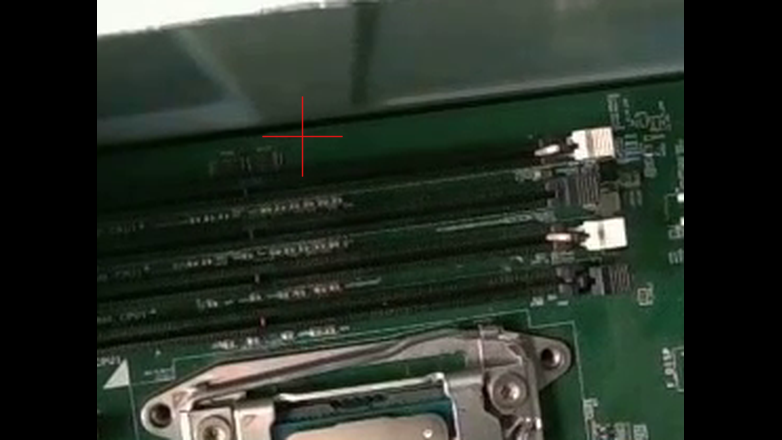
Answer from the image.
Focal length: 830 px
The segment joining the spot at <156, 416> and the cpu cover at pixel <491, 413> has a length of 8.0 cm.
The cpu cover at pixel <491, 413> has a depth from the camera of 19.8 cm.
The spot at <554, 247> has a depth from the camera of 19.8 cm.
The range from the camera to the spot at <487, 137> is 20.1 cm.
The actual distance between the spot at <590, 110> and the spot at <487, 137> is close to 2.7 cm.
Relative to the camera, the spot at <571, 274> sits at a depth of 19.7 cm.
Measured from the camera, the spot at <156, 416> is 19.8 cm away.
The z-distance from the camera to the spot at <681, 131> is 20.5 cm.
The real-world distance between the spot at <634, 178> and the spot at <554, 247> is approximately 2.7 cm.
